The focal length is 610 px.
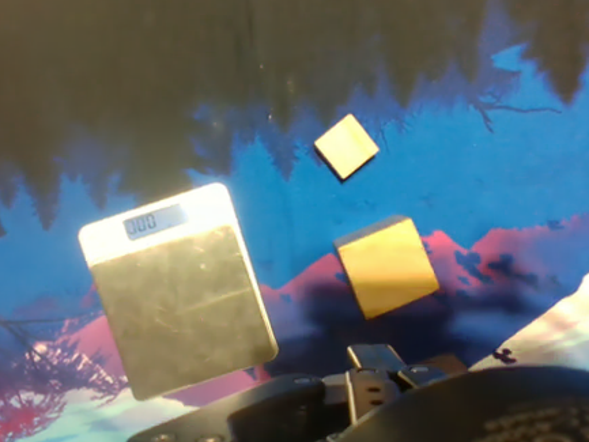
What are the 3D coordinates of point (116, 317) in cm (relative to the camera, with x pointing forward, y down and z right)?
(41.1, 6.5, -12.0)

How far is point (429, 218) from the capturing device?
42.7 centimetres

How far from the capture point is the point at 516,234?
0.429 meters

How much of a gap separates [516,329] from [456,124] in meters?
0.148

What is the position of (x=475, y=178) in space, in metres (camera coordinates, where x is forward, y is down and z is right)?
(0.426, -0.029, 0.123)

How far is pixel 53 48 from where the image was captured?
1.353 feet

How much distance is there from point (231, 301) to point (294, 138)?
11.9 centimetres

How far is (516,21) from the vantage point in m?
0.419

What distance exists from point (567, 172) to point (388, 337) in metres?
0.166

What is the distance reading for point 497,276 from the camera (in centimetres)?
43.1

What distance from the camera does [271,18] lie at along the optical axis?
0.415 m

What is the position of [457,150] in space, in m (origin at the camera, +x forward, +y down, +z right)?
(0.424, -0.048, 0.111)

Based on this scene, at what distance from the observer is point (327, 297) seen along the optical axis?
429mm

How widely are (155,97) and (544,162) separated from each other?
268 millimetres

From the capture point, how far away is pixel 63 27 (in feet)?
1.351

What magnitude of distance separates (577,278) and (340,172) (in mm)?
183

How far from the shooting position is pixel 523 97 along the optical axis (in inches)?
16.65

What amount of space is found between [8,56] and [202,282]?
0.202 m
